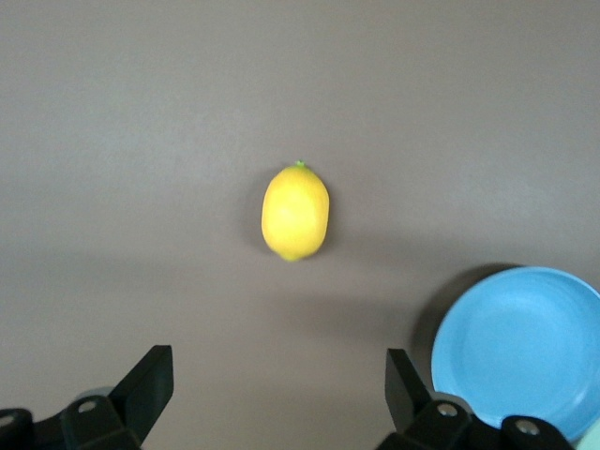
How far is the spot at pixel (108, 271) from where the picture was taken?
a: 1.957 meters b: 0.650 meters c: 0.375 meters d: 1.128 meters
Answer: c
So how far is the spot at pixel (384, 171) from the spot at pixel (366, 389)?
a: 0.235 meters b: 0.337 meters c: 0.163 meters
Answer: a
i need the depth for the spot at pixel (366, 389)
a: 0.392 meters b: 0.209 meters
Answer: a
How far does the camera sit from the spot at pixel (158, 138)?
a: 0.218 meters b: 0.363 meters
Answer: b
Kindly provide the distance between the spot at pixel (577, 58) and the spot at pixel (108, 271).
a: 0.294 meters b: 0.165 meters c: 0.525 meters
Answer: c
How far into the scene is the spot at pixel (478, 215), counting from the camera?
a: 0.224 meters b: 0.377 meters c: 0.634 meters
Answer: b
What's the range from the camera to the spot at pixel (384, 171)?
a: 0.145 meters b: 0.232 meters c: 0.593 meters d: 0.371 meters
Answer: d
